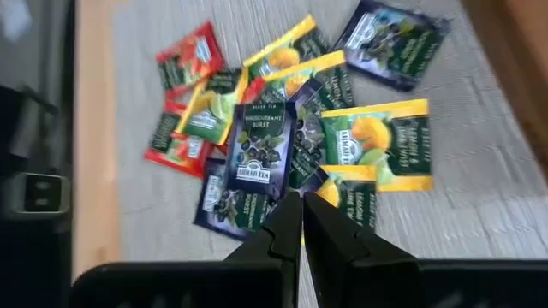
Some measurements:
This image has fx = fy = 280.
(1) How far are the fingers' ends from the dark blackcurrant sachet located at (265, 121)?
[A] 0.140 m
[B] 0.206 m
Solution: [A]
